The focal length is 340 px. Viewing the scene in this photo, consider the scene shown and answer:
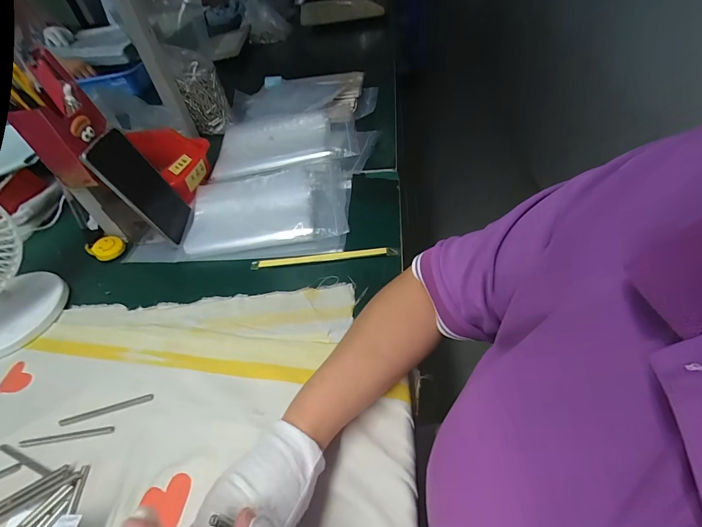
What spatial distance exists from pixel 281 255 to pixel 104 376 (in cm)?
24.6

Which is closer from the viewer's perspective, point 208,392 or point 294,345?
point 208,392

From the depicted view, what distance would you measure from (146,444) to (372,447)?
0.22m

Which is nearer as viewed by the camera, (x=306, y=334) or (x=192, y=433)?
(x=192, y=433)

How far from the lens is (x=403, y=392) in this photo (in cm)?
34.2

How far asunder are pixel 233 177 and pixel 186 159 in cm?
8.4

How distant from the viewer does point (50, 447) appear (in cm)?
33.5

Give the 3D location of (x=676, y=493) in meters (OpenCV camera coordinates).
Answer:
(0.126, 0.089, 0.133)

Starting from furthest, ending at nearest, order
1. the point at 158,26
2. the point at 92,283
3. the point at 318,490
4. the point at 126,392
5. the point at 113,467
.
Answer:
the point at 158,26 → the point at 92,283 → the point at 126,392 → the point at 113,467 → the point at 318,490

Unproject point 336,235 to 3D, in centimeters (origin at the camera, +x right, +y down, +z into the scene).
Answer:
(-2.0, -3.9, 47.9)

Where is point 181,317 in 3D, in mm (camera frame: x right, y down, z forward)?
(-211, 67, 428)

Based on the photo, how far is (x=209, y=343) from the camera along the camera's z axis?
1.333 feet

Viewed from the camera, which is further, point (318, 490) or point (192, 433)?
point (192, 433)

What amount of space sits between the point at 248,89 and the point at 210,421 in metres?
1.25

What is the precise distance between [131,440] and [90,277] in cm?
27.5

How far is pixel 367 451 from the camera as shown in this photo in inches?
11.84

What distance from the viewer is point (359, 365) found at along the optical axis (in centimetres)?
30.3

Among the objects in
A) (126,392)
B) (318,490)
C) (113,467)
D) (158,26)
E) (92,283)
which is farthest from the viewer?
(158,26)

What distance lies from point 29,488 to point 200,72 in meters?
0.70

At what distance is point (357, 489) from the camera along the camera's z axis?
0.930ft

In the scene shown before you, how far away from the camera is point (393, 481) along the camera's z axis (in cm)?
28.6

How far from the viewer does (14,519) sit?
297 mm

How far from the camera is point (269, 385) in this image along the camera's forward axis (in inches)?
14.14
